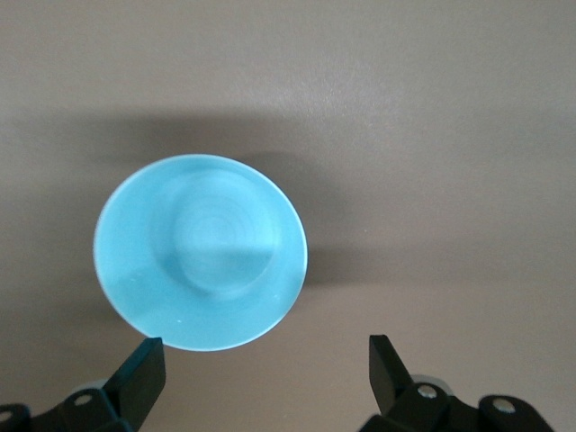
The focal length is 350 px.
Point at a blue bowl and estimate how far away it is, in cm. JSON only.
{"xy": [200, 252], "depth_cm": 24.1}
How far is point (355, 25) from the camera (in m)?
0.214
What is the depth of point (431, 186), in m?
0.242
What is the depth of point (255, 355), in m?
0.263
